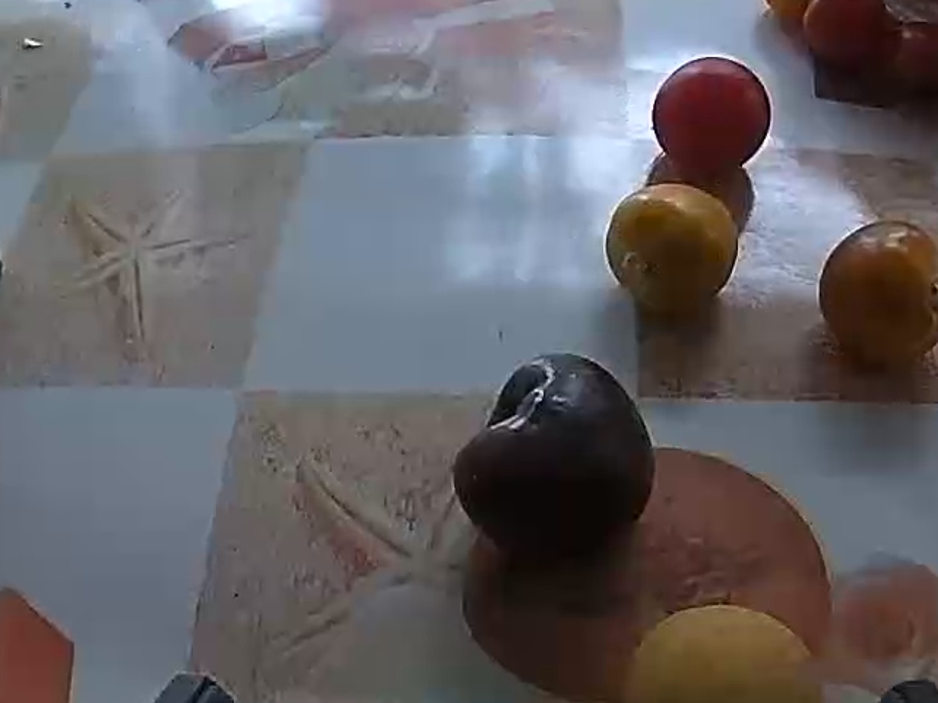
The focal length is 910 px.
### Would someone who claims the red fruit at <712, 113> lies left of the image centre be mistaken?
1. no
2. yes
2.

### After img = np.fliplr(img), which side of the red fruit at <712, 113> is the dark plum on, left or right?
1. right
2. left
1.

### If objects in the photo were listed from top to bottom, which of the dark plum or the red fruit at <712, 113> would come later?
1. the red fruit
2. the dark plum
2.

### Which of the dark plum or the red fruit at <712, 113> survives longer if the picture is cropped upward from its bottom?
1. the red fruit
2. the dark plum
1.

